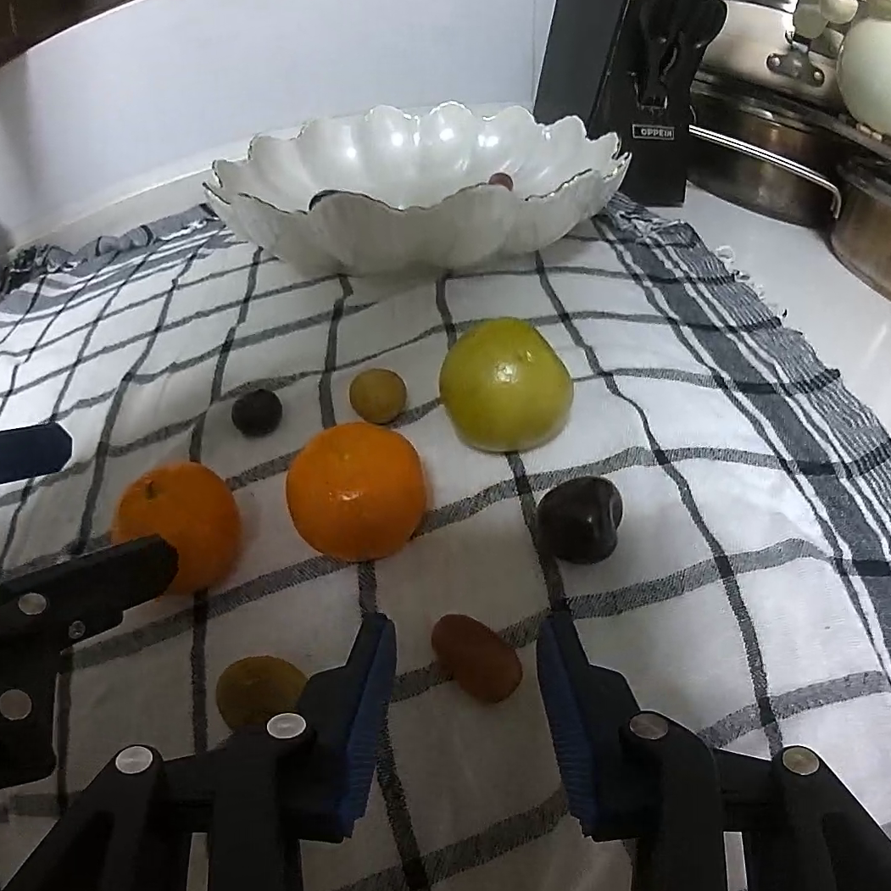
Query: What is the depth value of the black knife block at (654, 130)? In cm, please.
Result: 33.0 centimeters
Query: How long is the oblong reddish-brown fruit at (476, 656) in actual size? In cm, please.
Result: 2.9 centimeters
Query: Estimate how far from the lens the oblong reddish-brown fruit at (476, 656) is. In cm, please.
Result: 13.6 centimeters
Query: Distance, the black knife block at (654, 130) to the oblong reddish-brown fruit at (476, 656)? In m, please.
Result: 0.412 meters
